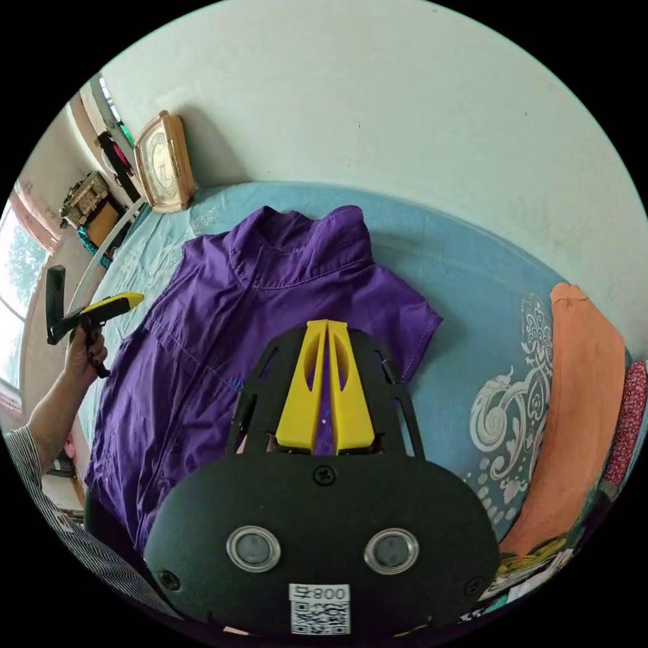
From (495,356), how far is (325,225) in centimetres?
24.0

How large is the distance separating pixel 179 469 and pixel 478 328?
1.261 feet

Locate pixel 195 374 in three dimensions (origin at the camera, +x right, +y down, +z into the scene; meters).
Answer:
(-0.149, 0.057, 0.186)

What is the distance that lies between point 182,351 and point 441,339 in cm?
31.7

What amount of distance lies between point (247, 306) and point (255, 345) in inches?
1.97

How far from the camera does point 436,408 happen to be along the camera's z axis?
15.5 centimetres

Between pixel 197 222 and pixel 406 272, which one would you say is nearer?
pixel 406 272

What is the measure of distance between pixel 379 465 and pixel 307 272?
0.190 metres

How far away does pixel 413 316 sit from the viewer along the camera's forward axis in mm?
178

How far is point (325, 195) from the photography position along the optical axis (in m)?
0.283

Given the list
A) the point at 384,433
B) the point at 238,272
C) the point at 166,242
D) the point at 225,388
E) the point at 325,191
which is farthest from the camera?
the point at 166,242

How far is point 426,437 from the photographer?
147mm

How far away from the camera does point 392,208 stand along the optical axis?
9.83 inches

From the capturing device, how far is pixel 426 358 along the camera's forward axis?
0.173m

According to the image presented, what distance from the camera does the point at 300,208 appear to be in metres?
0.280

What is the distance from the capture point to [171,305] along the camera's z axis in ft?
0.810

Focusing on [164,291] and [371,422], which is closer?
[371,422]

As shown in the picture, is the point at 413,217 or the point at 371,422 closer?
the point at 371,422

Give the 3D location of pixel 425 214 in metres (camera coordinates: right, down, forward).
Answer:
(0.154, -0.167, 0.238)

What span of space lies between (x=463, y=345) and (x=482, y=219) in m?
0.231

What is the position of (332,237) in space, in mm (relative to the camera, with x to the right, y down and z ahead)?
(9, -93, 193)

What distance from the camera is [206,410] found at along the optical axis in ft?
0.557

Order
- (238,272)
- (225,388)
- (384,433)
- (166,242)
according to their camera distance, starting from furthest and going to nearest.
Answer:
(166,242) → (238,272) → (225,388) → (384,433)
